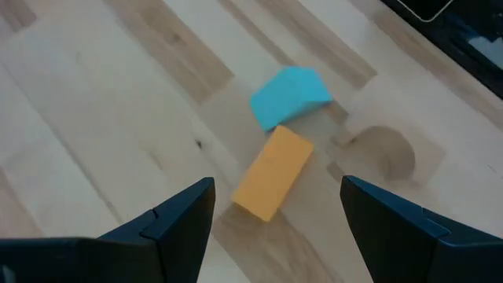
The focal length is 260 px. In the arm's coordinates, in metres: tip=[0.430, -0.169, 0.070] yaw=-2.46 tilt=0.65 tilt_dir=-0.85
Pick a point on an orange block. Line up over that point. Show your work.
Orange block: at (273, 173)
Spot straight below the gripper: (272, 199)
Error right in the picture ≈ 0.002 m
Error up in the picture ≈ 0.018 m
Picture right, in the arm's axes = (cos(yaw), sin(yaw)) = (cos(-2.46), sin(-2.46)) = (-0.777, -0.630)
Picture up, in the arm's axes = (-sin(yaw), cos(yaw)) = (0.630, -0.777)
Move = error right * picture right + error up * picture up = 0.002 * (-0.777, -0.630) + 0.018 * (0.630, -0.777) = (0.010, -0.015) m
Goal = tip + move = (0.430, -0.169) + (0.010, -0.015) = (0.440, -0.184) m
Length of the move = sqrt(0.010^2 + (-0.015)^2) = 0.018 m
Lined up before the move (within 0.02 m)? 0.018 < 0.02, so yes
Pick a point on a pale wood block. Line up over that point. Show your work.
Pale wood block: at (380, 149)
Spot straight below the gripper: (272, 199)
Error right in the picture ≈ 0.081 m
Error up in the picture ≈ 0.037 m
Picture right, in the arm's axes = (cos(yaw), sin(yaw)) = (cos(-2.46), sin(-2.46)) = (-0.777, -0.630)
Picture up, in the arm's axes = (-sin(yaw), cos(yaw)) = (0.630, -0.777)
Move = error right * picture right + error up * picture up = 0.081 * (-0.777, -0.630) + 0.037 * (0.630, -0.777) = (-0.040, -0.080) m
Goal = tip + move = (0.430, -0.169) + (-0.040, -0.080) = (0.390, -0.249) m
Length of the move = sqrt((-0.040)^2 + (-0.080)^2) = 0.089 m
Lined up before the move (within 0.02 m)? 0.089 >= 0.02, so no
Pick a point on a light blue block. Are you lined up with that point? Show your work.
Light blue block: at (290, 96)
Spot straight below the gripper: (272, 199)
Error right in the picture ≈ 0.013 m
Error up in the picture ≈ 0.069 m
Picture right, in the arm's axes = (cos(yaw), sin(yaw)) = (cos(-2.46), sin(-2.46)) = (-0.777, -0.630)
Picture up, in the arm's axes = (-sin(yaw), cos(yaw)) = (0.630, -0.777)
Move = error right * picture right + error up * picture up = 0.013 * (-0.777, -0.630) + 0.069 * (0.630, -0.777) = (0.033, -0.062) m
Goal = tip + move = (0.430, -0.169) + (0.033, -0.062) = (0.463, -0.231) m
Length of the move = sqrt(0.033^2 + (-0.062)^2) = 0.070 m
Lined up (within 0.02 m)? 0.070 >= 0.02, so no
